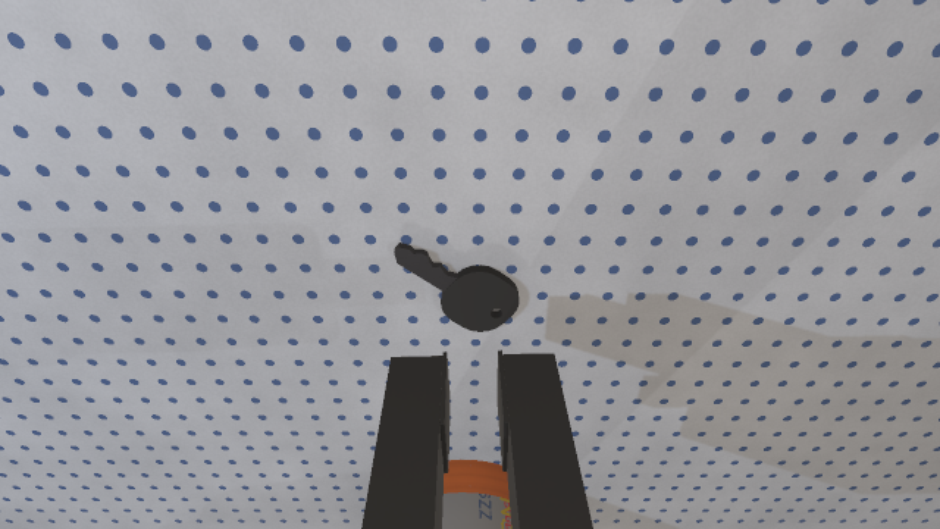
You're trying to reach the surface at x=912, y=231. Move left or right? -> right
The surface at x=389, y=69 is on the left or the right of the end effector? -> left
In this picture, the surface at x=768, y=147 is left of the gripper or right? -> right
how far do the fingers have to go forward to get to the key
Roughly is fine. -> 4 centimeters
